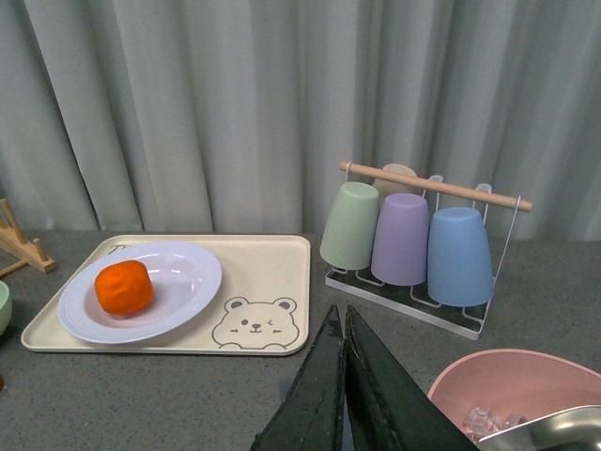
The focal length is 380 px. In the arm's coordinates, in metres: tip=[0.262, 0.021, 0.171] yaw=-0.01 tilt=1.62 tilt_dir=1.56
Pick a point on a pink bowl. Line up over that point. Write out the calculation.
Pink bowl: pixel (526, 396)
Spot straight below the gripper: below the image
Offset right in the image ≈ 0.195 m
Offset up in the image ≈ 0.160 m
Image right, in the arm's axes = (cos(yaw), sin(yaw)) = (cos(-0.01), sin(-0.01)) = (1.000, -0.010)
Image up, in the arm's axes = (-sin(yaw), cos(yaw)) = (0.010, 1.000)
Move = offset right × image right + offset up × image up = 0.195 × (1.000, -0.010) + 0.160 × (0.010, 1.000) = (0.197, 0.158) m
New position = tip + move = (0.262, 0.021) + (0.197, 0.158) = (0.459, 0.179) m
Distance to move = √(0.197² + 0.158²) = 0.253 m
Lined up to begin with (within 0.02 m)? 0.253 ≥ 0.02, so no
